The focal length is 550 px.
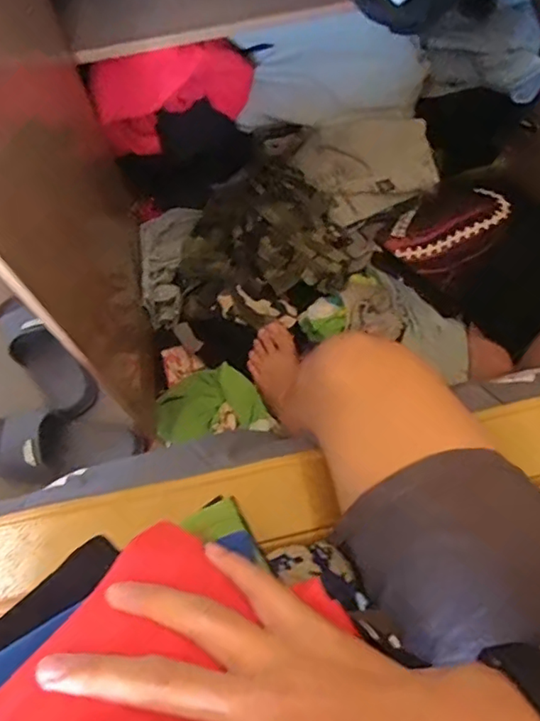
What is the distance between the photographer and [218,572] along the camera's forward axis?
0.31 meters

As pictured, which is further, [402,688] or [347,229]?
[347,229]

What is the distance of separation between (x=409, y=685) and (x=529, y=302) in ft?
2.90

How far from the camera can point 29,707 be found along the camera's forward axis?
0.847 feet

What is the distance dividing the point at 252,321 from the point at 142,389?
253mm

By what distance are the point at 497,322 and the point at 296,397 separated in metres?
0.62

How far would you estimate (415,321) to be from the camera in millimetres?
976

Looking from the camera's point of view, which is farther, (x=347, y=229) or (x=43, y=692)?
(x=347, y=229)

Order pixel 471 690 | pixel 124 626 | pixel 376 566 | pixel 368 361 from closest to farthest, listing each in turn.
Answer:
pixel 471 690 → pixel 124 626 → pixel 376 566 → pixel 368 361

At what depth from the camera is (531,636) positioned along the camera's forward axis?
0.41m

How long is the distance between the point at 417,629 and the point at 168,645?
0.697 ft

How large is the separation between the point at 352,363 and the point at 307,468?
0.11 m

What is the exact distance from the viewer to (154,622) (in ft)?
0.92

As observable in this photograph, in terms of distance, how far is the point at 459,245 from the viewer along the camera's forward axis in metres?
0.99

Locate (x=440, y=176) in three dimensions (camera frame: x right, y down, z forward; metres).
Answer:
(0.337, -0.364, 1.079)

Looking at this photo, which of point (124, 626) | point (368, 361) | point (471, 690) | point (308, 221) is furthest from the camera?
point (308, 221)

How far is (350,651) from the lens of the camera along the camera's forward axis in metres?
0.26

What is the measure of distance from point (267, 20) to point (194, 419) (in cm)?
70.3

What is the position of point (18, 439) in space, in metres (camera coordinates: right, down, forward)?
(-0.461, 0.144, 1.009)

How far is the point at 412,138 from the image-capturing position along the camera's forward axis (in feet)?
3.43

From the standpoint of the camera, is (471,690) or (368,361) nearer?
(471,690)

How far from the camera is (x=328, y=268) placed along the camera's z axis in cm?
97.9

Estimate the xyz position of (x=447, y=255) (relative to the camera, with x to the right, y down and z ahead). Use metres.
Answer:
(0.325, -0.193, 1.000)
